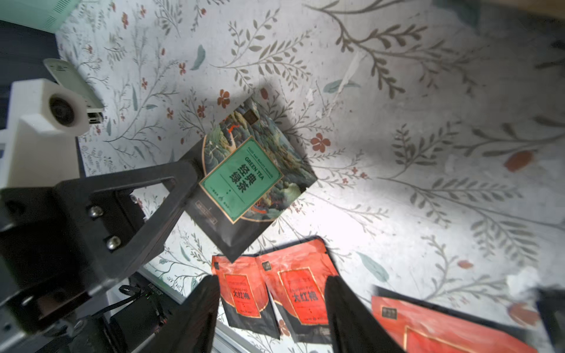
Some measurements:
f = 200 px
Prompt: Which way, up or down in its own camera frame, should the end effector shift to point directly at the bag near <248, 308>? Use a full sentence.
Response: In this camera frame, the fingers aim at the bag near <248, 308> once they move down.

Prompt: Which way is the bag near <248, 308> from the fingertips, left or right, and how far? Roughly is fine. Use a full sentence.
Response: The sideways correction needed to align the end effector with the bag near <248, 308> is 3 cm to the left.

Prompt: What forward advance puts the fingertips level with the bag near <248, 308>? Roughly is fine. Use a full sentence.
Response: Measured along the approach axis, the fingertips are short of the bag near <248, 308> by 8 cm.

